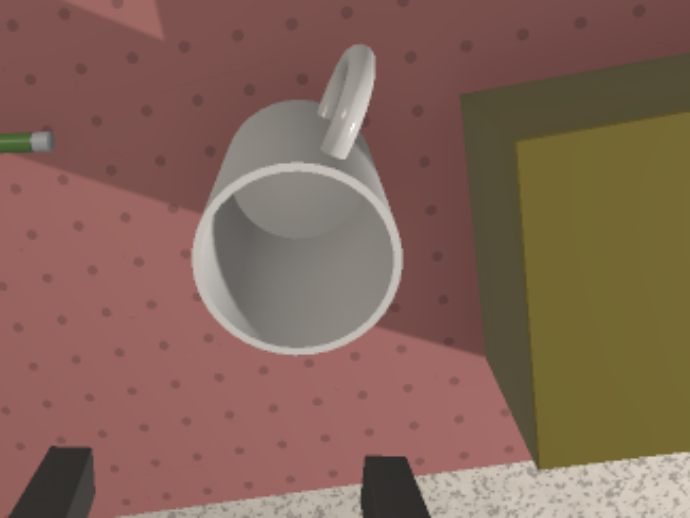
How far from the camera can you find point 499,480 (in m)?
1.28

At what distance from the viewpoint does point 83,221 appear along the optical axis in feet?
1.14

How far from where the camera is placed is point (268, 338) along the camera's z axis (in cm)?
25.9

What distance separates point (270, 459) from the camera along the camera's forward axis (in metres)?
0.41

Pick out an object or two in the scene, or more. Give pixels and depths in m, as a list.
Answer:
- mug [300,228]: 0.353 m
- box [680,230]: 0.269 m

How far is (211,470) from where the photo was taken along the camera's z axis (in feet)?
1.36

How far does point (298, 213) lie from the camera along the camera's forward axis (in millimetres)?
349
